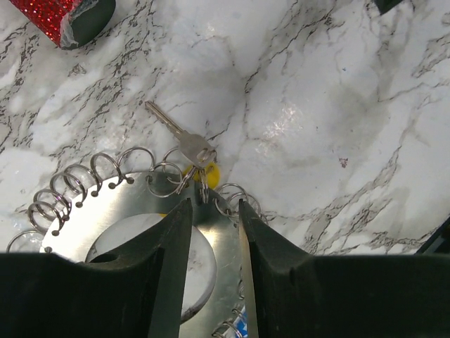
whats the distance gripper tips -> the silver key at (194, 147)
4.6 centimetres
